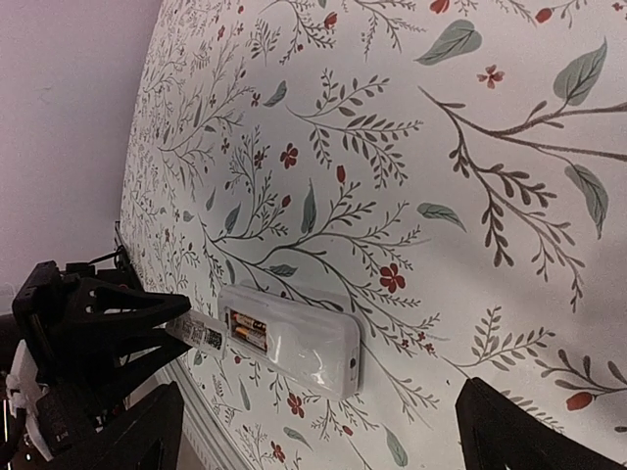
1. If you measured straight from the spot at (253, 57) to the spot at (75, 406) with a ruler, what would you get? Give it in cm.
approx. 26.7 cm
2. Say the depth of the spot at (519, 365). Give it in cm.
approx. 10.8 cm
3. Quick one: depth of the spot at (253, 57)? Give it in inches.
approx. 9.7 in
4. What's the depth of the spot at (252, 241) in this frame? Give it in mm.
approx. 244 mm
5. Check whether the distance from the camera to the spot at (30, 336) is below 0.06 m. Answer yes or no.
no
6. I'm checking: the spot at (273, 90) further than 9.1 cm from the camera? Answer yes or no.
yes
